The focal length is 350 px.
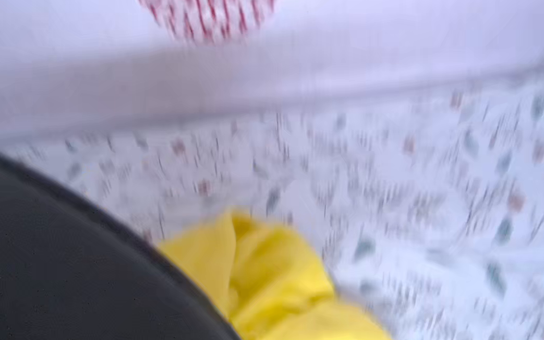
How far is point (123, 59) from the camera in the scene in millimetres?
473

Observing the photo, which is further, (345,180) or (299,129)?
(299,129)

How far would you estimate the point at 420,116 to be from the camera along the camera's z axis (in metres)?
0.47

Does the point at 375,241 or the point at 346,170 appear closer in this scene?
the point at 375,241

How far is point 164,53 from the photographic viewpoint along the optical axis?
47.2cm

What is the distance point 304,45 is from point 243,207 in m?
0.22

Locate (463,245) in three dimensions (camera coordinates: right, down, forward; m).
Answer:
(0.203, 0.076, 0.372)

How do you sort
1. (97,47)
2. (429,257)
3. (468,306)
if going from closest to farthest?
(468,306)
(429,257)
(97,47)

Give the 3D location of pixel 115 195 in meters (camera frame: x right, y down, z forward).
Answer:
(-0.205, 0.032, 0.453)

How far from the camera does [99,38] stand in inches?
17.63

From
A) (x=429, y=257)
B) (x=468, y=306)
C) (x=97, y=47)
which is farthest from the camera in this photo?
(x=97, y=47)

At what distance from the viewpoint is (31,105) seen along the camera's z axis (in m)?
0.51

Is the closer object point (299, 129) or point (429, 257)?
point (429, 257)

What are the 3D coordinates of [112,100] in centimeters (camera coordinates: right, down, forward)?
(-23.2, -9.1, 51.9)

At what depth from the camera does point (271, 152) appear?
46.4 cm

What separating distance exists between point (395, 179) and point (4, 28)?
0.49 metres

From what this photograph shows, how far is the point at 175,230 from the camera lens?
1.370 feet

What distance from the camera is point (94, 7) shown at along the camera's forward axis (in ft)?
1.37

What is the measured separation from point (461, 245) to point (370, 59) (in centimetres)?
26.3

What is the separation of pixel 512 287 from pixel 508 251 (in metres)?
0.04

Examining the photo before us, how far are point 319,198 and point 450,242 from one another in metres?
0.15

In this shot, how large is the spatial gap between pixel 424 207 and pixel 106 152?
42.1 cm

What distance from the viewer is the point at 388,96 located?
49.2 cm
